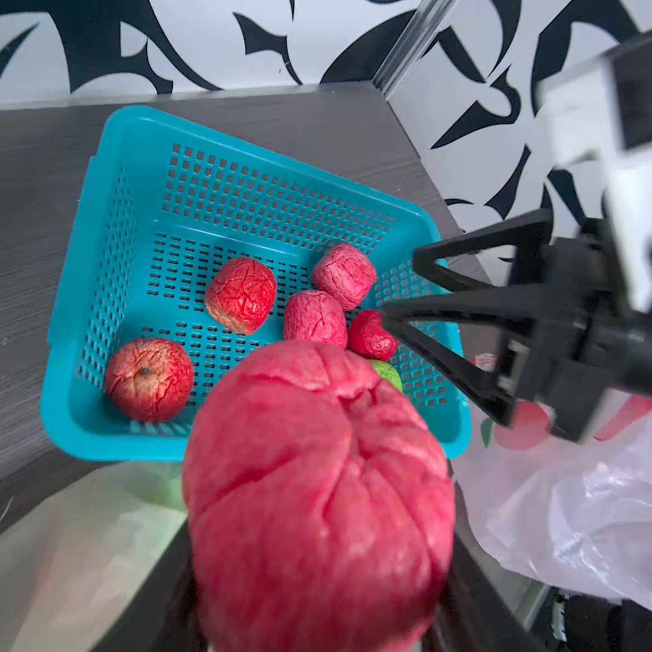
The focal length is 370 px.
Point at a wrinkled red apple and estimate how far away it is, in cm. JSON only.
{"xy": [318, 507], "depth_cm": 6.6}
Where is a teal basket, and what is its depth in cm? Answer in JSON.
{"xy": [80, 321], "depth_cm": 23.8}
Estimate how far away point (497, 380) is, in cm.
17.4
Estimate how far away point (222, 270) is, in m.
0.36
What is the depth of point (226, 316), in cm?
35.2
